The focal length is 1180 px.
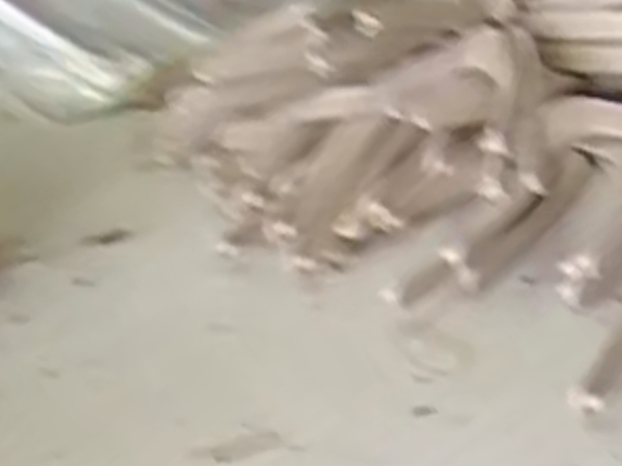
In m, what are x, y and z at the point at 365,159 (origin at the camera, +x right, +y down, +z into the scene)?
(0.036, -0.047, 0.751)

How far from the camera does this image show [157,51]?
1.014 meters

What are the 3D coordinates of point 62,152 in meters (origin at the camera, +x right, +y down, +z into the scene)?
(-0.180, -0.058, 0.905)

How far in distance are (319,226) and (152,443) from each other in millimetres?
190

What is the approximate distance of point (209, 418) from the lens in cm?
58.9

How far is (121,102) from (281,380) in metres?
0.419

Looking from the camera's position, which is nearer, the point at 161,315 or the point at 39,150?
the point at 161,315

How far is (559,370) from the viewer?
1.952 ft

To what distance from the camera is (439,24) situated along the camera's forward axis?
80.4 cm

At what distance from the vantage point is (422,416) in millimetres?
573

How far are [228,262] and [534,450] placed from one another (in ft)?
0.799

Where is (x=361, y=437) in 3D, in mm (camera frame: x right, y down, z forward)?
(24, 98, 560)

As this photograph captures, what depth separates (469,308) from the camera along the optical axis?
2.149 feet

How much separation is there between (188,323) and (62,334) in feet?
0.221

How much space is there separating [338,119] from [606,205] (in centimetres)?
18.7

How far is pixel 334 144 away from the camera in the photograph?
0.749 metres

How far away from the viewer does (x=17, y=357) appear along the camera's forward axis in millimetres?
647

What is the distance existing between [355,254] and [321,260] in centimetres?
2.7

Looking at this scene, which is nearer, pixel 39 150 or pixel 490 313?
pixel 490 313

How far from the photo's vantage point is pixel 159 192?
0.795m
